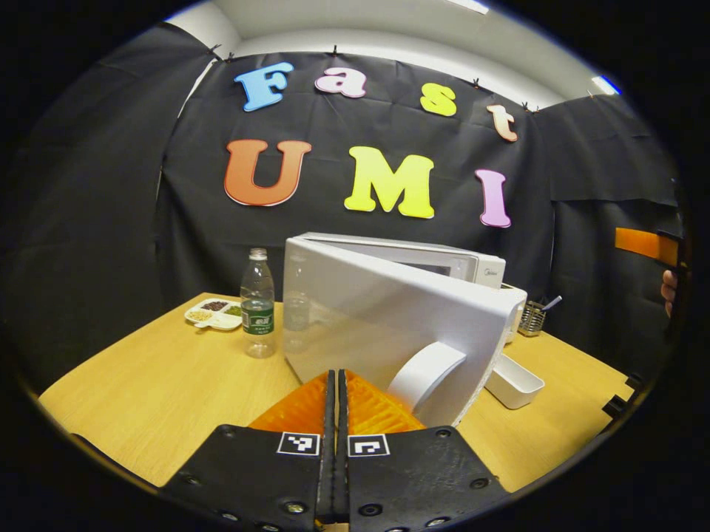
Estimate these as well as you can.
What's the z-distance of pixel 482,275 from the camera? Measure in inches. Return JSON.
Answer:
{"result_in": 15.2}
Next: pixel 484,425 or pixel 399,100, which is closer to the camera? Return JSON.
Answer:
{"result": "pixel 484,425"}
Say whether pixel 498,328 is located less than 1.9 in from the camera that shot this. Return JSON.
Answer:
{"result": false}
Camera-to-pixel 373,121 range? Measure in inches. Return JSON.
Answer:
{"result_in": 30.4}
